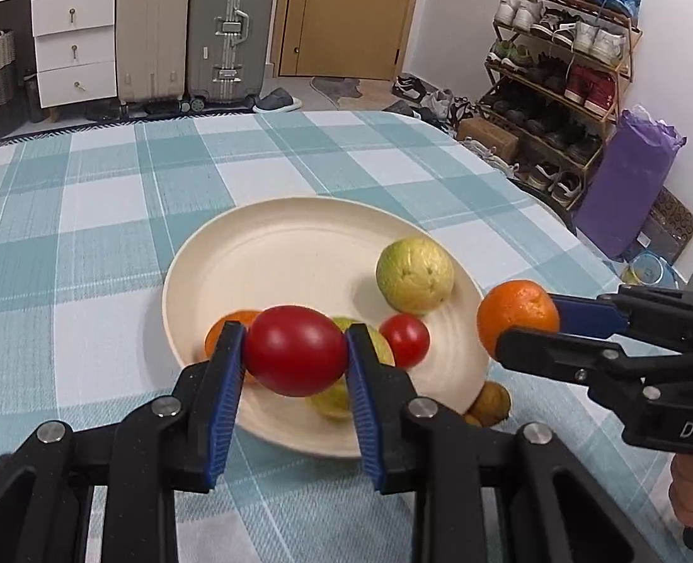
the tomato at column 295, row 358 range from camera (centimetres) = 11
